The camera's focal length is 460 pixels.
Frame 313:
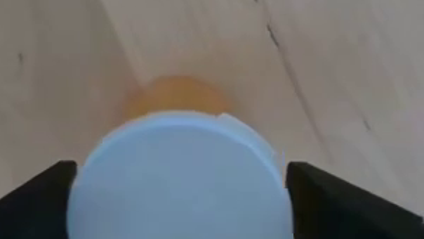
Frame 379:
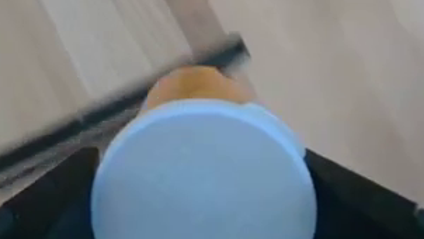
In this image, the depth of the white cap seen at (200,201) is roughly 88 mm.
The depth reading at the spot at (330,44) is 423 mm.
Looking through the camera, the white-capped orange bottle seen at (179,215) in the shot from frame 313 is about 92 mm away.
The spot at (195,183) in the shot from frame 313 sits 90 mm from the camera.
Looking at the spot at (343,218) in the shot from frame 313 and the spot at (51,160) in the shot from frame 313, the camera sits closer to the spot at (343,218) in the shot from frame 313.
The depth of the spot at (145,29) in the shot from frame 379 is 355 mm.
